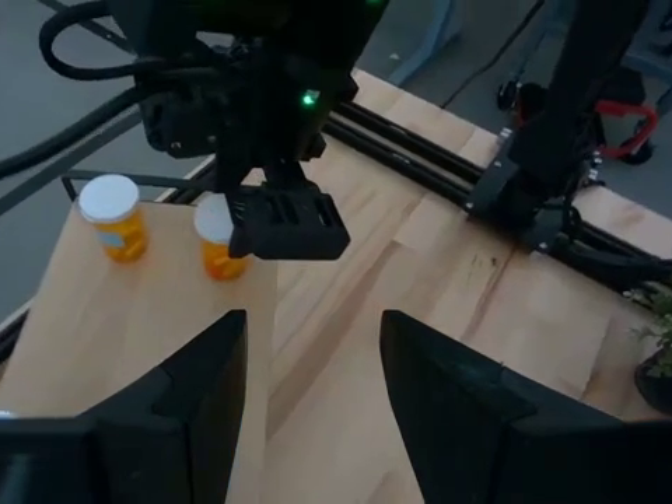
max dimension of the orange medicine bottle @ (109, 195) ... 75 mm.
the orange medicine bottle @ (109, 195) width (real) ... 36 mm.
distance from camera to the orange medicine bottle @ (109, 195) ... 348 mm.
